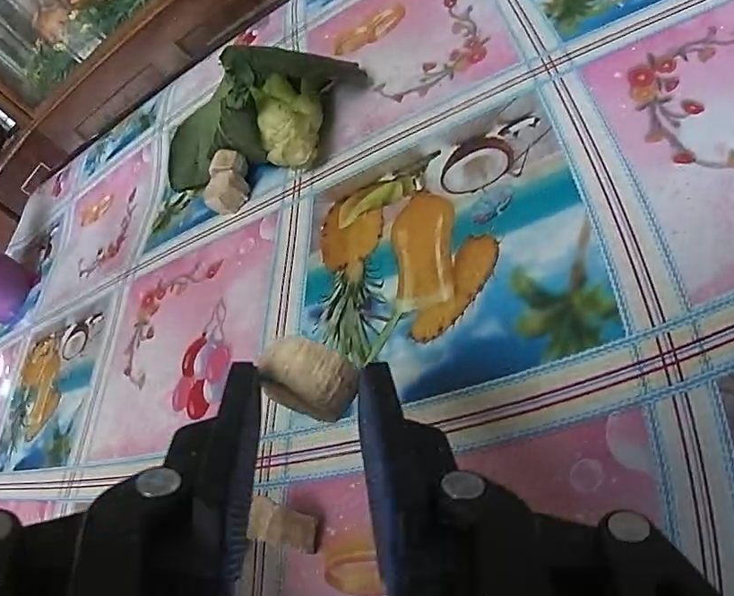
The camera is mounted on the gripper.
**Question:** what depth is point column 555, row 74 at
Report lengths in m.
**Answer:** Approximately 0.221 m.

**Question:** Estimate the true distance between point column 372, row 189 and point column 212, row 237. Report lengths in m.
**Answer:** Approximately 0.108 m.

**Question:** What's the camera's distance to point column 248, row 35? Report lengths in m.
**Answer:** Approximately 0.400 m.

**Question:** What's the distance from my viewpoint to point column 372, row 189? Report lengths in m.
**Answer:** Approximately 0.253 m.

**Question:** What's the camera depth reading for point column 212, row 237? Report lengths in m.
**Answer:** Approximately 0.308 m.

